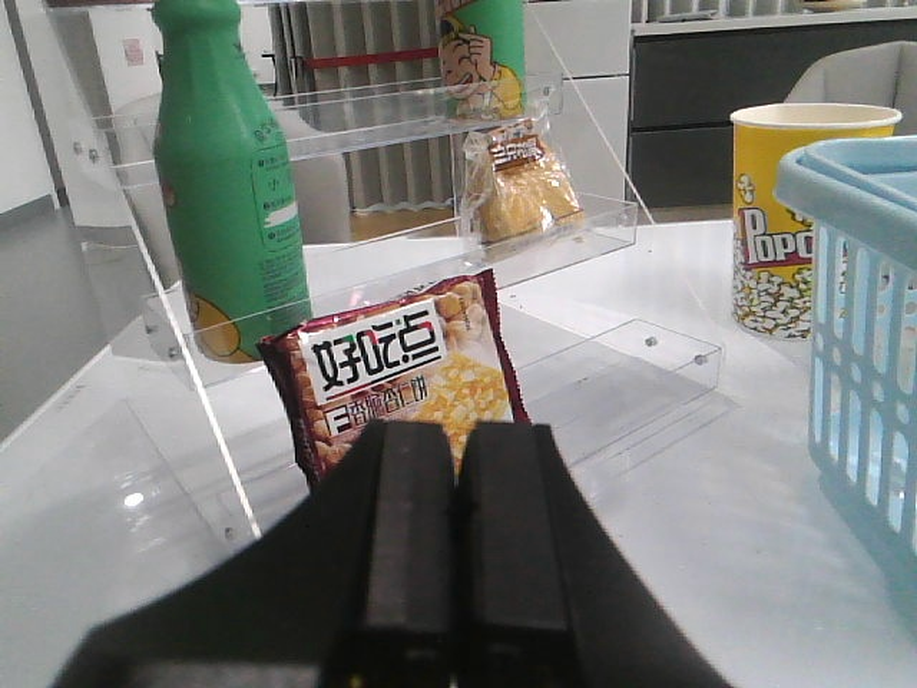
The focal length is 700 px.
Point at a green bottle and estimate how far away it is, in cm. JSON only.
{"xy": [231, 188], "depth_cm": 34.7}
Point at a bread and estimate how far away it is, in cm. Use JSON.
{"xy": [523, 188], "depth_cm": 48.7}
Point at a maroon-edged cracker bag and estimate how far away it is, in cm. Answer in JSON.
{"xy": [394, 373], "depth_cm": 37.1}
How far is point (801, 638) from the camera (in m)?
0.31
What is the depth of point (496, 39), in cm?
50.6
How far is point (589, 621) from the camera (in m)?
0.07
